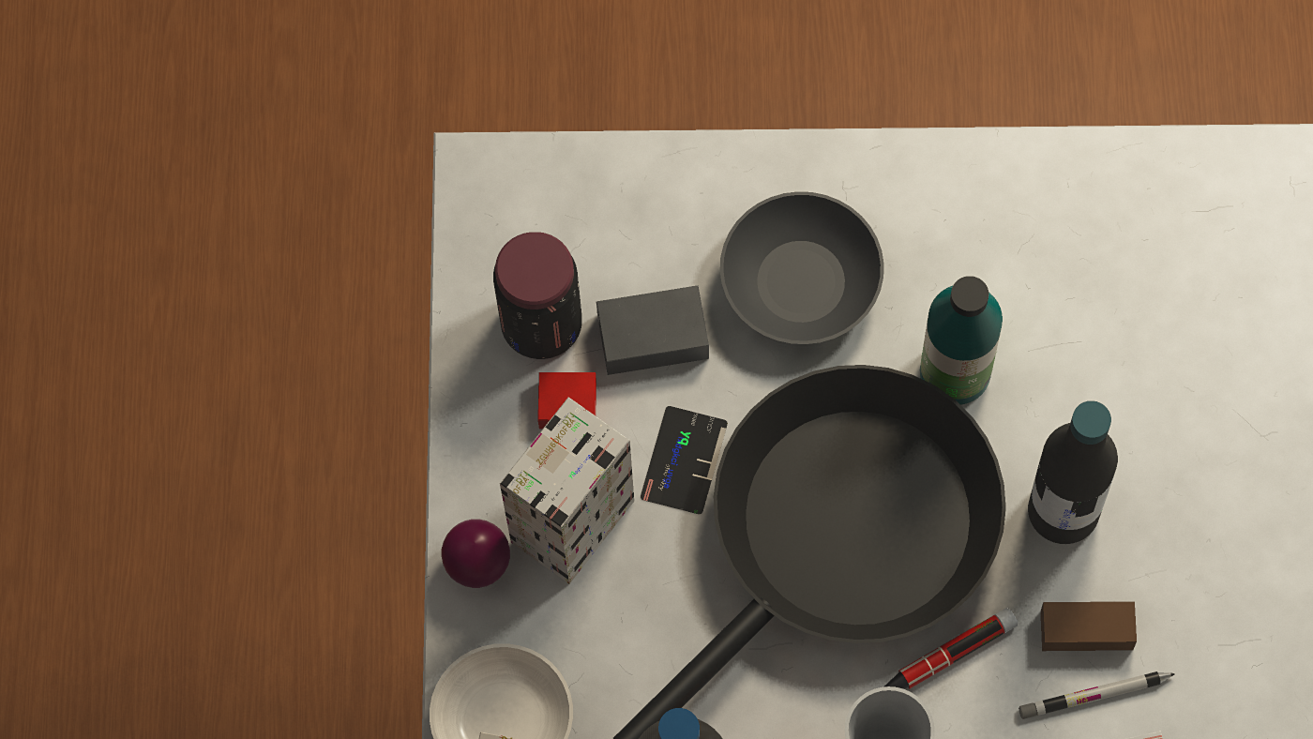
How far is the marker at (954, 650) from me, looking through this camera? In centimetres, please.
285

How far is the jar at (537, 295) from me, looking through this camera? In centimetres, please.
284

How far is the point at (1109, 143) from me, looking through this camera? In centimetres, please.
302

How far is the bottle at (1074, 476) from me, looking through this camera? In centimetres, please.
275

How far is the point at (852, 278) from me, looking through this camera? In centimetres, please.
297

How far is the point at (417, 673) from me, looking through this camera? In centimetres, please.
377

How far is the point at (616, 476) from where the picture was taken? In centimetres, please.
280

